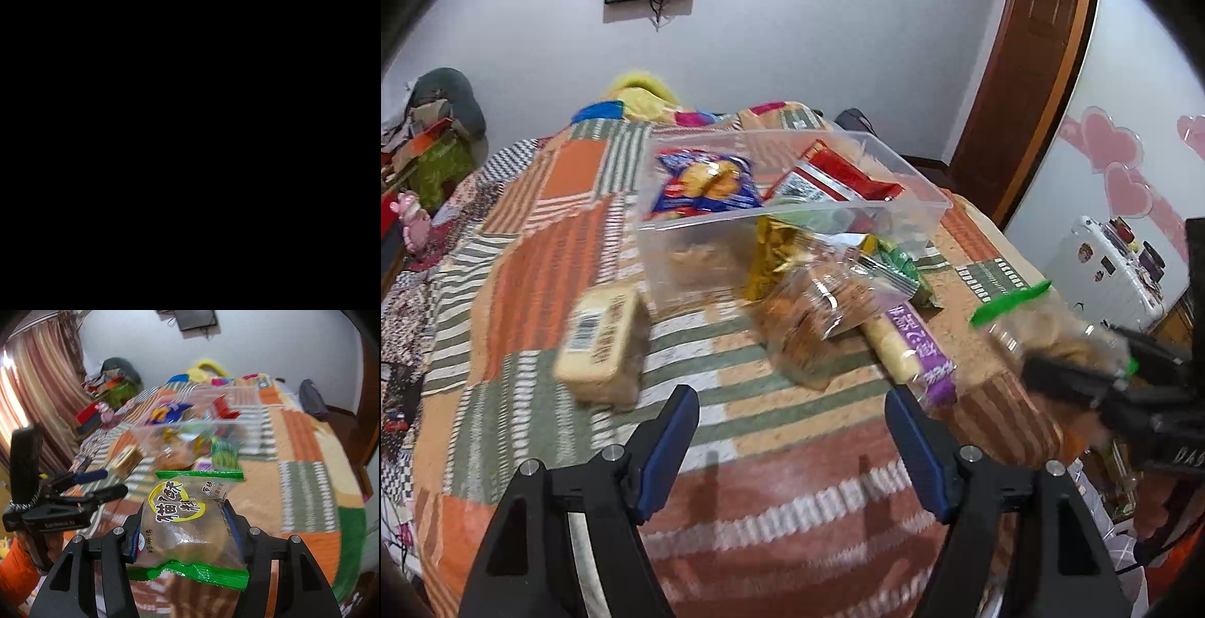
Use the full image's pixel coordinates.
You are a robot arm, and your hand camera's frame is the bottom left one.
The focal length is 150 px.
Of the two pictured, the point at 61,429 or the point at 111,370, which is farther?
the point at 111,370

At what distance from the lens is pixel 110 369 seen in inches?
54.28

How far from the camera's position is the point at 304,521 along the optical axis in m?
0.127

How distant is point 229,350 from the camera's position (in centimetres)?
109.0

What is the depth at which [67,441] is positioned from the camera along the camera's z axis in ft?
4.313

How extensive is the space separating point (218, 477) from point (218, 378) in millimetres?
874

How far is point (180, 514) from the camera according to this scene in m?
0.090

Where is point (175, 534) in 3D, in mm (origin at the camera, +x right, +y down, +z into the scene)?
(-5, 38, 76)

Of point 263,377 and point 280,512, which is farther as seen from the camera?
point 263,377

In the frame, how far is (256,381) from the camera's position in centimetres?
57.5

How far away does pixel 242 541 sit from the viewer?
70 millimetres

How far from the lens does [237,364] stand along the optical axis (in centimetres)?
119.6

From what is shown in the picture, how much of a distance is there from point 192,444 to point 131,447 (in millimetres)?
165

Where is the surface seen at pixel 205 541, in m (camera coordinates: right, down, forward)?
(0.011, 0.040, 0.073)

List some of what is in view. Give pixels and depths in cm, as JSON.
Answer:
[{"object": "green-edged pastry pack", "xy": [187, 523], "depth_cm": 8.4}]

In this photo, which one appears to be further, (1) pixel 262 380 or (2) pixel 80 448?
(2) pixel 80 448

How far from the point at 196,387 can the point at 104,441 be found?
1.641 ft

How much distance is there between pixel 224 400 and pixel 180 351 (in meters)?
1.507
